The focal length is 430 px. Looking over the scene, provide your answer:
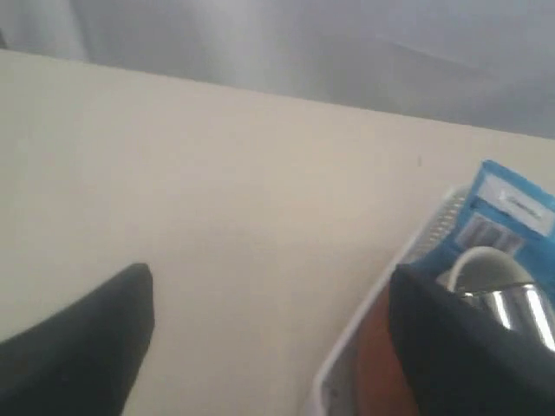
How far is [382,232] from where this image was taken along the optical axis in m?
0.392

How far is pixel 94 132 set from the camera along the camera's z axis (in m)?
0.400

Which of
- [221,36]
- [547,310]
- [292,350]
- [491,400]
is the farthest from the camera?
[221,36]

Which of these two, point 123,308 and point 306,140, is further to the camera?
point 306,140

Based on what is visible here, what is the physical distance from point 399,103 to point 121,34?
1.726 feet

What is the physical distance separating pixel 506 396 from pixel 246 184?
1.103 feet

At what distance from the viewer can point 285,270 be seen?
346 mm

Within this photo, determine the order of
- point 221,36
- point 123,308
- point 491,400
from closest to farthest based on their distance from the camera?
point 491,400 → point 123,308 → point 221,36

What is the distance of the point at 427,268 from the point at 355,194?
0.380ft

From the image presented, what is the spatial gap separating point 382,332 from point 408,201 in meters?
0.192

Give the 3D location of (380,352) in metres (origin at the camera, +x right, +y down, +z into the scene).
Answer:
(0.062, 0.097, 0.254)

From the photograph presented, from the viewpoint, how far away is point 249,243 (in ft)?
1.165

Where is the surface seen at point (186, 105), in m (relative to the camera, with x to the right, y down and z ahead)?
(-0.094, -0.087, 0.445)

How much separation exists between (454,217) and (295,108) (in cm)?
22.8

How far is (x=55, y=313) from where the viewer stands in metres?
0.292

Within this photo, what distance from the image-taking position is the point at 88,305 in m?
0.090

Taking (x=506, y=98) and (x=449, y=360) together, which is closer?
(x=449, y=360)

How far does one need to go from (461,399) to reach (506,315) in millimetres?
196

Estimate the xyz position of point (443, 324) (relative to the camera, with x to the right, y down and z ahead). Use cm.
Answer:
(3.5, 2.8, 8.9)

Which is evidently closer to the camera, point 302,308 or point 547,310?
point 547,310

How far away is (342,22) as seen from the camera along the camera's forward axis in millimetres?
725

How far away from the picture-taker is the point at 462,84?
2.629 feet

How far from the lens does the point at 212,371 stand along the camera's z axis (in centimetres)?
28.8
